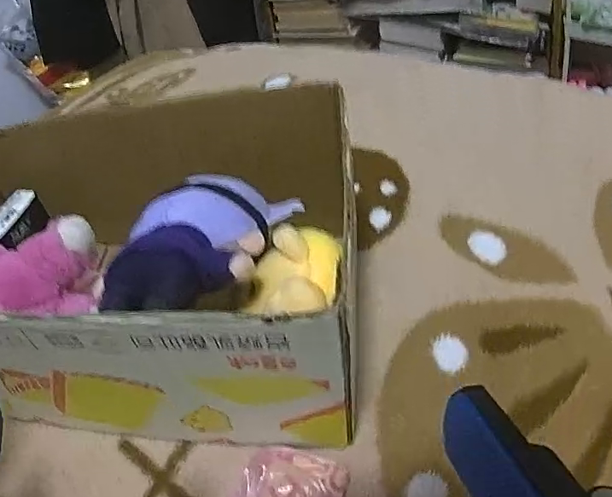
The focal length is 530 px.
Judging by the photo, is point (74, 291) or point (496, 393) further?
point (496, 393)

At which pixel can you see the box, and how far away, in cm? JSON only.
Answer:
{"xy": [141, 381], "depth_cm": 20.1}

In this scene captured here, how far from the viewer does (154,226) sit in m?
0.21

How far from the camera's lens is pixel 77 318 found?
0.17 m

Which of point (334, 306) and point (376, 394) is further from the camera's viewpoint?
point (376, 394)

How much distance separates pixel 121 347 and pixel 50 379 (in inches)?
2.35

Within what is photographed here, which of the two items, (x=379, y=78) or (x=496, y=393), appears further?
(x=379, y=78)

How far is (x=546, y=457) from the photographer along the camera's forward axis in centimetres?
8.3

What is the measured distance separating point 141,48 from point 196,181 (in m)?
1.12

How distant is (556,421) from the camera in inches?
9.04

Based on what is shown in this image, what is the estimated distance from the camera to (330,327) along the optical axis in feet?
0.54

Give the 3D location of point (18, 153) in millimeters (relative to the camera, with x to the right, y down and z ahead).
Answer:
(-178, -60, 291)

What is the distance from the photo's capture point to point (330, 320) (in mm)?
162

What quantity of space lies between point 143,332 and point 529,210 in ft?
0.90

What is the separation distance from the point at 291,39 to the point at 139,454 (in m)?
1.11

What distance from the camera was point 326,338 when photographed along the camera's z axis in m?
0.17

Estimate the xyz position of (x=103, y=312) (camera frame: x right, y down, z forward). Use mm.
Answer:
(-72, 24, 179)

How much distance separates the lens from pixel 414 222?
1.114 ft
